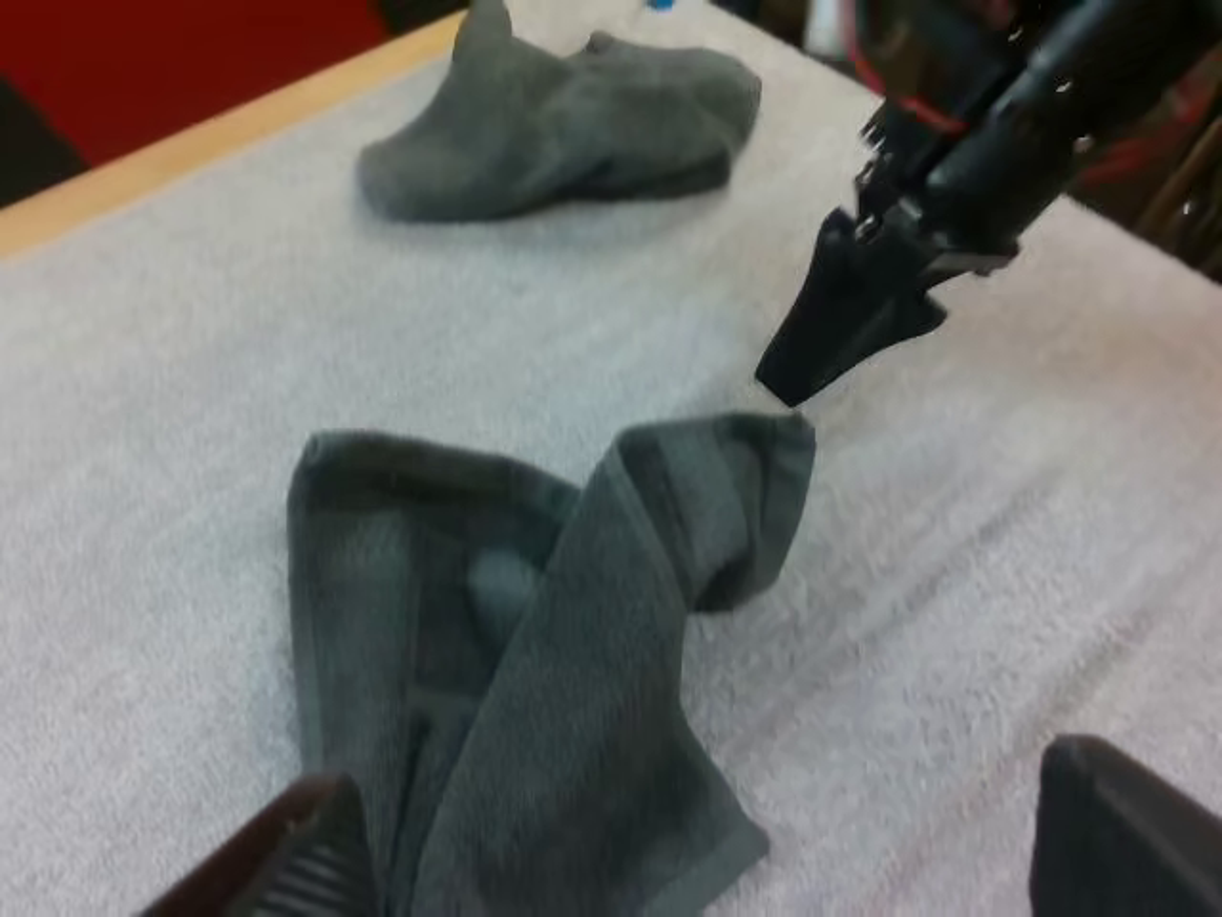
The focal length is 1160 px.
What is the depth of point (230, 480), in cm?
53.0
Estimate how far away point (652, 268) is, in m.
0.626
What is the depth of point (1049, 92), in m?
0.359
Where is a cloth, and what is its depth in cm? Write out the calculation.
Position in the image: (527, 128)
Opposite edges: (424, 110), (755, 110)
Span in the image = 755 - 424 = 331 px
Real span ≈ 18.8 cm
Distance = focal length * real span / span in the image = 1160 * 18.8 / 331 = 65.9 cm
